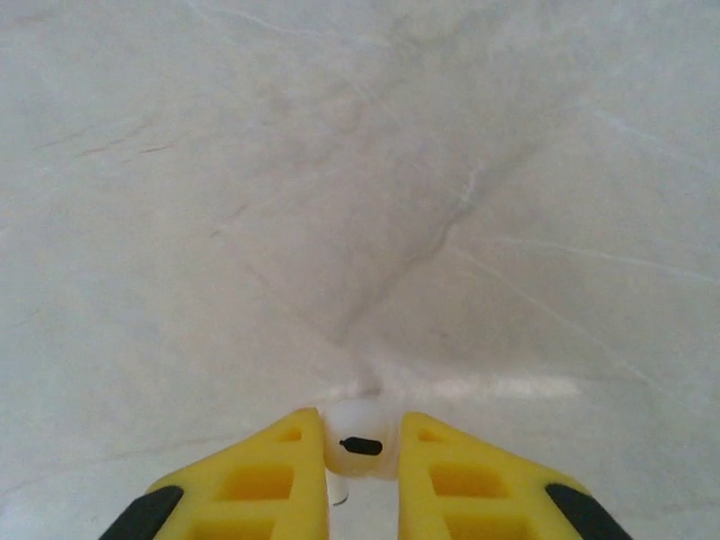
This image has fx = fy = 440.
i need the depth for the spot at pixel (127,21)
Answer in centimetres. 9.9 cm
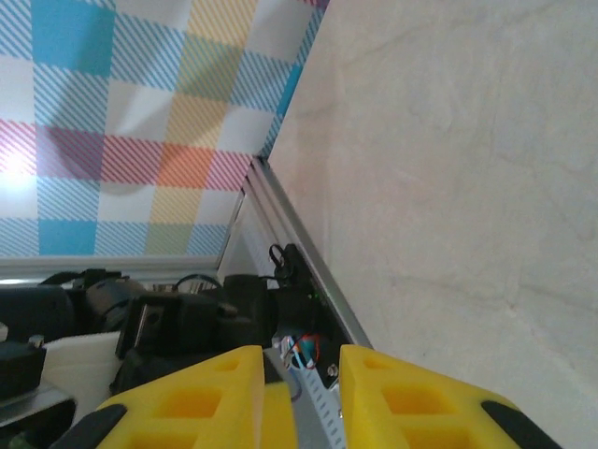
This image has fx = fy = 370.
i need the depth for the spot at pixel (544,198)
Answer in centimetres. 25.5 cm
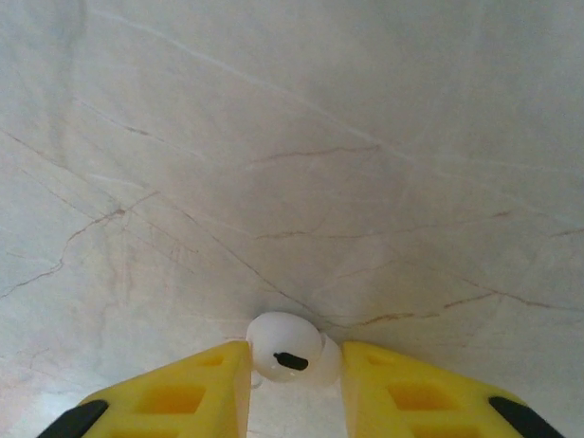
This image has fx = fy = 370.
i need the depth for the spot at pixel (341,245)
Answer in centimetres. 7.5 cm
